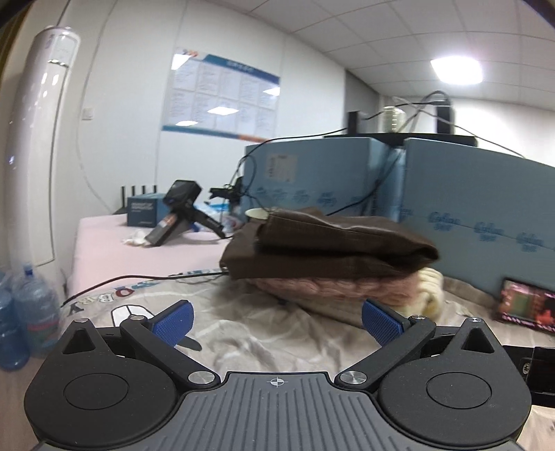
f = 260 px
Is the blue box at (141, 210) or is pixel (440, 114) the farther one from the camera? Answer: the blue box at (141, 210)
Locate the pink knit sweater with one point. Answer: (323, 286)
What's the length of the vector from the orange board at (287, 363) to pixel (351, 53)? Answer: can't see any orange board
Relative to the camera, is pixel (443, 309) nearer than pixel (433, 259)? Write 1 for yes and 0 for no. Answer: 0
Find the cream knit sweater and give the pixel. Answer: (430, 288)
